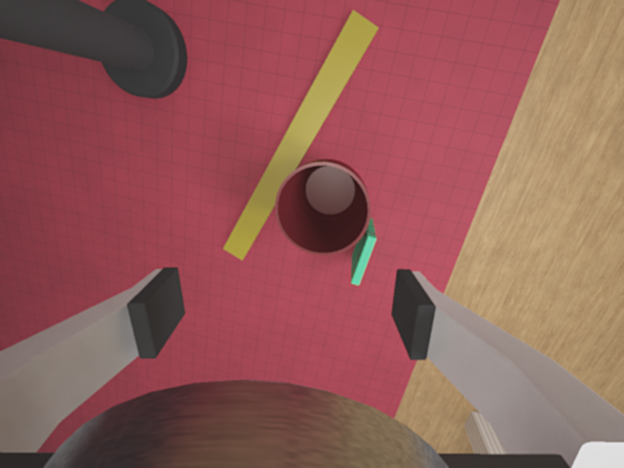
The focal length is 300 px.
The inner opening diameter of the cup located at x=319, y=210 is 3.1 inches.
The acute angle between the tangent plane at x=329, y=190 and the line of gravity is 90 deg.
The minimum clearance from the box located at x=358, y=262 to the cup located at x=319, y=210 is 0.4 inches.
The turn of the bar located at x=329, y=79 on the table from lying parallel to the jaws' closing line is 59 deg.
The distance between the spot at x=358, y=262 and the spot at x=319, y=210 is 3.4 inches.
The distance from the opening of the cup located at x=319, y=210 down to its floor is 3.5 inches.
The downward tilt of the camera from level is 69 deg.
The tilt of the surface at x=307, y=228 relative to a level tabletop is 84 deg.
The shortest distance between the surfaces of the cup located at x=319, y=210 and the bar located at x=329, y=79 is 0.6 inches.
